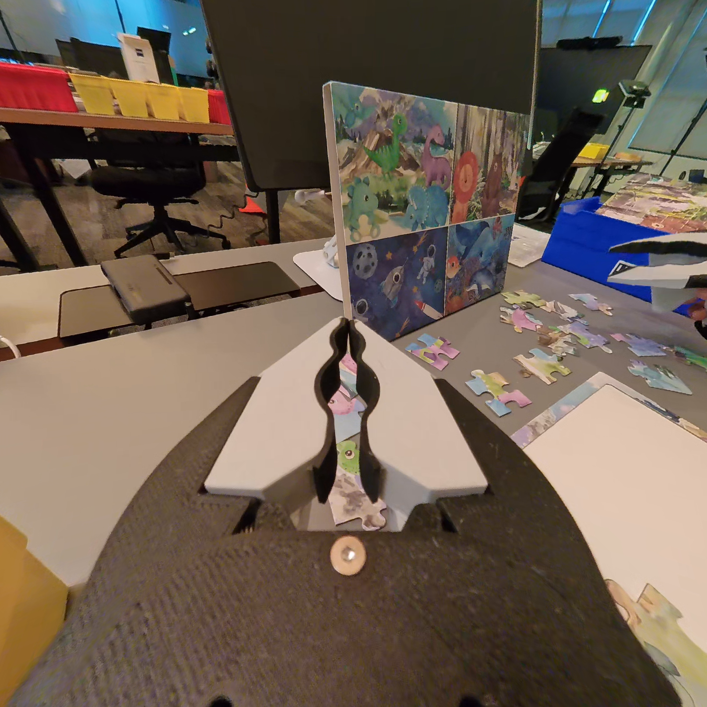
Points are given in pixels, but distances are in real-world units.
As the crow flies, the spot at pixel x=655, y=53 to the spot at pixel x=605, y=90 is 1147 millimetres.
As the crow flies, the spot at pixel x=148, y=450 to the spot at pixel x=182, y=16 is 7132 millimetres.
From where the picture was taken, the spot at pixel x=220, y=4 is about 193 millimetres away.
